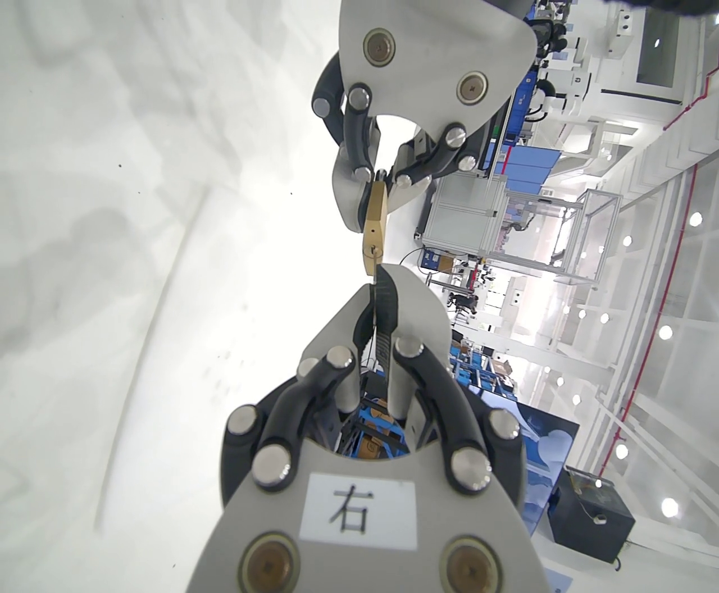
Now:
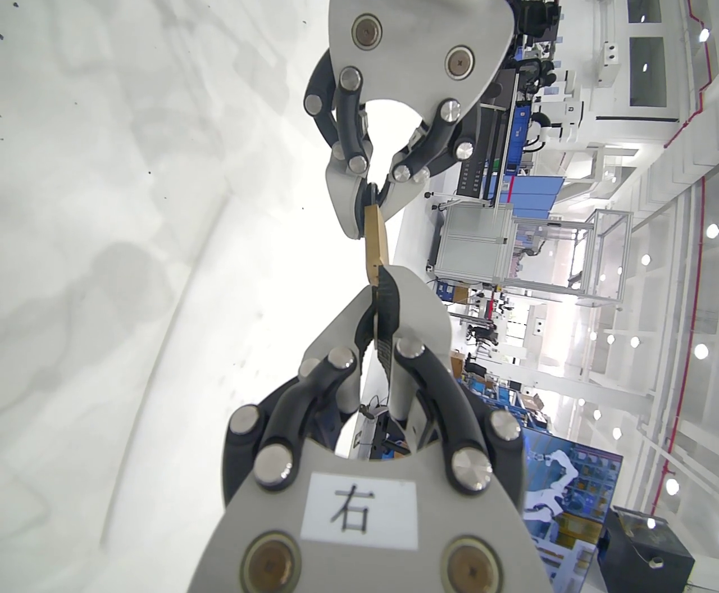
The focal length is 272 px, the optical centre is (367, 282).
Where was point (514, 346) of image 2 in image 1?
[491, 314]
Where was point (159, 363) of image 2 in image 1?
[146, 353]
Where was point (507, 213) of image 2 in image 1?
[500, 185]
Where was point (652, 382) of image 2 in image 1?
[616, 356]
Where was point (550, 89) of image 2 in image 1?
[559, 54]
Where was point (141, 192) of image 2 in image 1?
[118, 177]
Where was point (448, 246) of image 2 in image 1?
[438, 214]
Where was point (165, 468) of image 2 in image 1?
[156, 448]
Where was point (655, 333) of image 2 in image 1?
[625, 311]
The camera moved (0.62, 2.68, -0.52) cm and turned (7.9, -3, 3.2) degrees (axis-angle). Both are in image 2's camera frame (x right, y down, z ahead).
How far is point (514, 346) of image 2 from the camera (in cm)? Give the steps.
Match in image 1: (491, 314)
Lens distortion: small
Without the rotation = (491, 314) rotated by (-7.9, 3, -3.2) degrees = (515, 346)
Disparity in x = 515 - 514 = 1 px, too small to triangulate
Estimated depth ≈ 572.3 cm
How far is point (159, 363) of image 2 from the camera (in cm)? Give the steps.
Match in image 1: (146, 353)
Lens distortion: too large to triangulate
Estimated depth ≈ 19.4 cm
